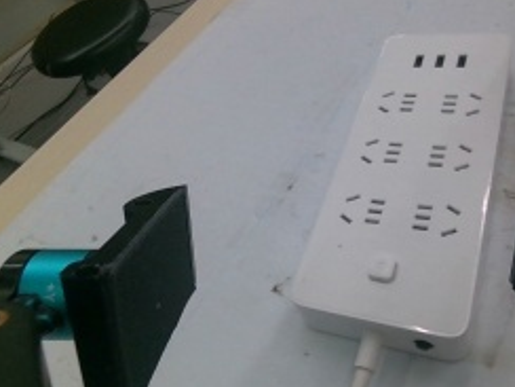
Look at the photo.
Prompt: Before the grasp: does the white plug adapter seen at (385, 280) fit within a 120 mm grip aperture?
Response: Yes.

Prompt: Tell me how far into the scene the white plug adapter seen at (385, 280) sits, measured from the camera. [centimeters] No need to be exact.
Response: 22 cm.

